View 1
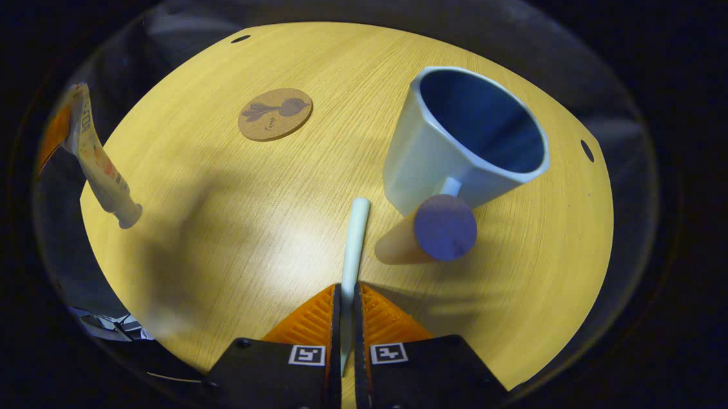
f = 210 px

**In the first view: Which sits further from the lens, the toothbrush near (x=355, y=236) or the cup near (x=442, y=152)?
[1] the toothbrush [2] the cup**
[1]

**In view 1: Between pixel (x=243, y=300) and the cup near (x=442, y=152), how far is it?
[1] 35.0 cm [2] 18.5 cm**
[2]

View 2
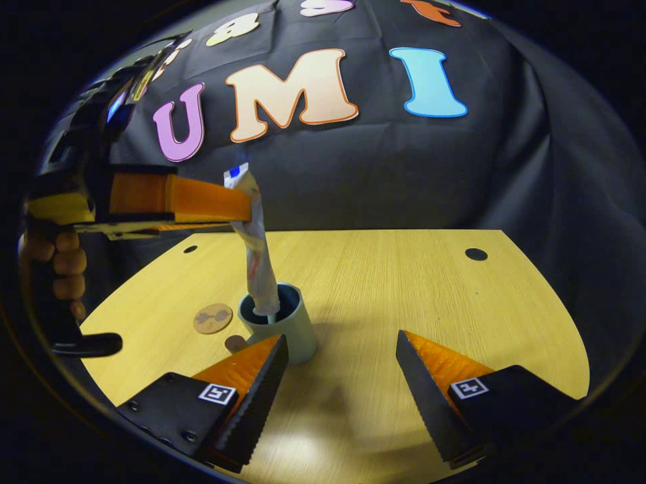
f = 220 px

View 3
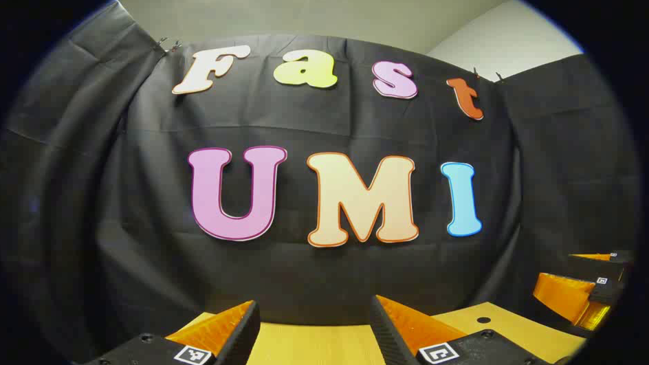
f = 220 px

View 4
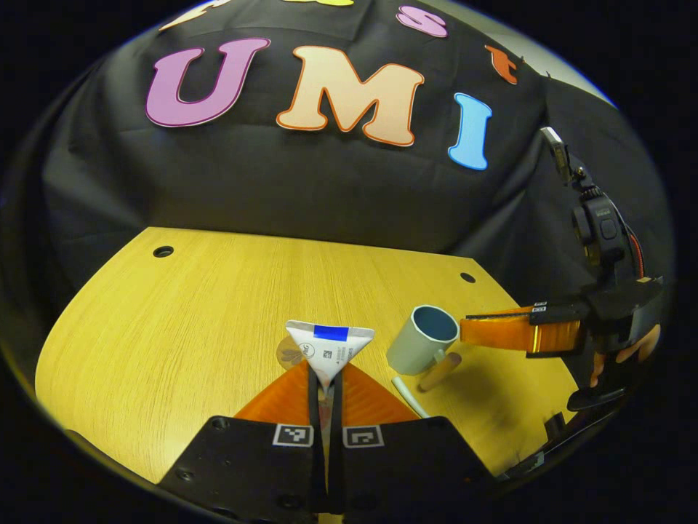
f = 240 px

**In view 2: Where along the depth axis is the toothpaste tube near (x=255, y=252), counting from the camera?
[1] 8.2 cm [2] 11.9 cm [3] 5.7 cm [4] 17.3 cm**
[4]

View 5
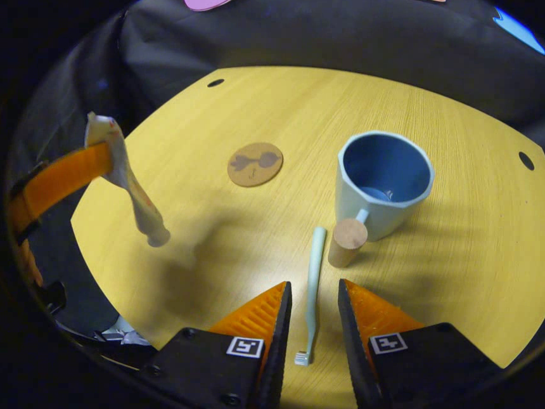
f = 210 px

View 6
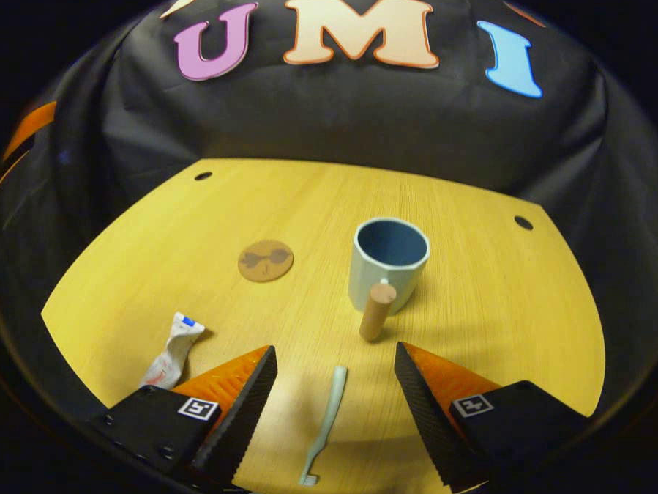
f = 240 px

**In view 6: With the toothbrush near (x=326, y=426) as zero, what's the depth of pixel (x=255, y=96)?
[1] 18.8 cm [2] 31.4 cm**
[2]

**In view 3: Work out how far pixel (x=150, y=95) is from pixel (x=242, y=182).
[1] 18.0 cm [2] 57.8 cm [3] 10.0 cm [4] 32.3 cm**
[2]

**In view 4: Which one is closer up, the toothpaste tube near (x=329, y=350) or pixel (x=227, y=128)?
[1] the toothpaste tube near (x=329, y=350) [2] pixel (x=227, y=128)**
[1]

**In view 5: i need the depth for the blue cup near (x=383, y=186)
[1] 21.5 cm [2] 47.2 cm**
[1]

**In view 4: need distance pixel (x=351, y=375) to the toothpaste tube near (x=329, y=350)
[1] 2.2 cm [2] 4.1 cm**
[1]

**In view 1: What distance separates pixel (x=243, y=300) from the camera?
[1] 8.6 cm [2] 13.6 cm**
[2]

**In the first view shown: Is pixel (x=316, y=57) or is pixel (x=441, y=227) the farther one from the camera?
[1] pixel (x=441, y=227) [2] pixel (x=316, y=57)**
[2]

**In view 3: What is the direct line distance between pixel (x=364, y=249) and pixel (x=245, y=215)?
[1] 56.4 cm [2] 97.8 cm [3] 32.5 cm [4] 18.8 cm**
[3]

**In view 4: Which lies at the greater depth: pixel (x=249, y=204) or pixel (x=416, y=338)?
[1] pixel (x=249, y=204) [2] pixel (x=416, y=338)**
[1]

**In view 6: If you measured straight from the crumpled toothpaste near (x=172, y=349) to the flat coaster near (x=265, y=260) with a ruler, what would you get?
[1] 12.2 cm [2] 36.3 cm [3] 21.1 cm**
[3]

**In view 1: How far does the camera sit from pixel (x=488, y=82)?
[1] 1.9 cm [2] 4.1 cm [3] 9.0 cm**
[3]

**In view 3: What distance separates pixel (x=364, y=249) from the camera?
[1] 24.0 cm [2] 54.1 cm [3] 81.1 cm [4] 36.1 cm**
[2]

